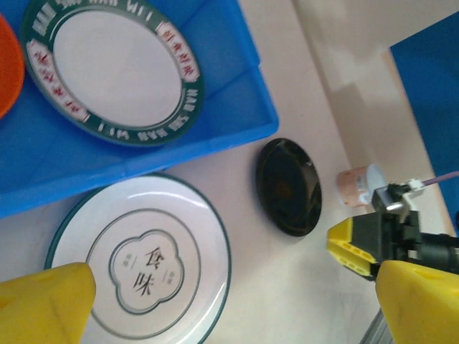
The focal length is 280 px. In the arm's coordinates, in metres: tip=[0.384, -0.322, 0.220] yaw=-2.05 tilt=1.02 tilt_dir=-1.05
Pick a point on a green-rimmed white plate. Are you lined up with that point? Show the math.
Green-rimmed white plate: pixel (150, 238)
Where the gripper would land, going straight down: (82, 276)
Offset right in the image ≈ 0.057 m
Offset up in the image ≈ 0.035 m
Image right, in the arm's axes = (cos(yaw), sin(yaw)) = (cos(-2.05), sin(-2.05)) = (-0.461, -0.887)
Image up, in the arm's axes = (-sin(yaw), cos(yaw)) = (0.887, -0.461)
Move = offset right × image right + offset up × image up = 0.057 × (-0.461, -0.887) + 0.035 × (0.887, -0.461) = (0.005, -0.067) m
Target = tip + move = (0.384, -0.322) + (0.005, -0.067) = (0.389, -0.389) m
Distance to move = √(0.005² + (-0.067)²) = 0.067 m
Lined up (within 0.02 m)? 0.067 ≥ 0.02, so no
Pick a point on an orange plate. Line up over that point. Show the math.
Orange plate: pixel (11, 61)
Where the gripper would land, going straight down: (82, 276)
Offset right in the image ≈ -0.083 m
Offset up in the image ≈ 0.161 m
Image right, in the arm's axes = (cos(yaw), sin(yaw)) = (cos(-2.05), sin(-2.05)) = (-0.461, -0.887)
Image up, in the arm's axes = (-sin(yaw), cos(yaw)) = (0.887, -0.461)
Move = offset right × image right + offset up × image up = -0.083 × (-0.461, -0.887) + 0.161 × (0.887, -0.461) = (0.181, -0.001) m
Target = tip + move = (0.384, -0.322) + (0.181, -0.001) = (0.565, -0.323) m
Distance to move = √(0.181² + (-0.001)²) = 0.181 m
Lined up before moving (within 0.02 m)? 0.181 ≥ 0.02, so no
